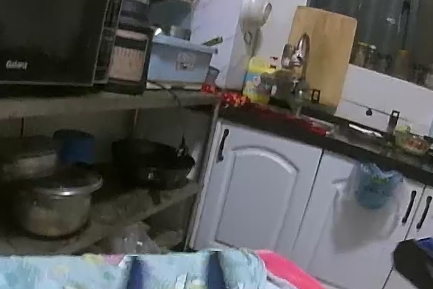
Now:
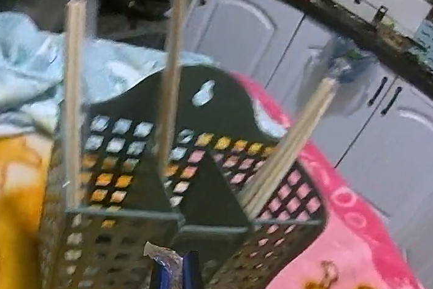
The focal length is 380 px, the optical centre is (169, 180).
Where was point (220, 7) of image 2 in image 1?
[238, 159]
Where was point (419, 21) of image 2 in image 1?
[432, 114]
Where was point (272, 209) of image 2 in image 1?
out of view
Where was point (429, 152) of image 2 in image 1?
out of view
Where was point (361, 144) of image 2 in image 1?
hidden
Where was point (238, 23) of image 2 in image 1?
[259, 173]
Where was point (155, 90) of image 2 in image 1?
out of view
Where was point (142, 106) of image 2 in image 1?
out of view
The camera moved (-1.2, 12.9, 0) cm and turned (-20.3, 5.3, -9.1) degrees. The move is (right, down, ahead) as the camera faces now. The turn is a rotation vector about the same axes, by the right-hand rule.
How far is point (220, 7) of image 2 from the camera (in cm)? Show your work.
In image 1: (238, 159)
Lens distortion: too large to triangulate
Depth ≈ 137.3 cm
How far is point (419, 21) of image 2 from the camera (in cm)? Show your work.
In image 1: (432, 114)
Lens distortion: too large to triangulate
Depth ≈ 144.3 cm
